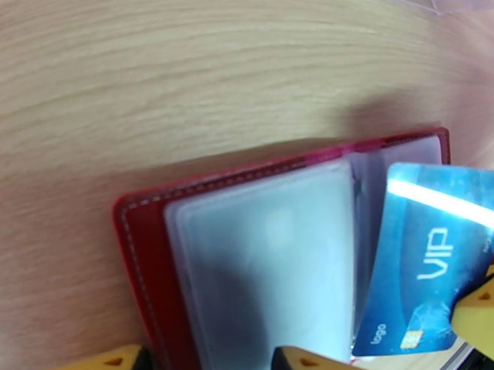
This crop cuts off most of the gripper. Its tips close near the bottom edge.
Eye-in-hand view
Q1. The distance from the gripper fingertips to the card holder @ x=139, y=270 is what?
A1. 38 mm

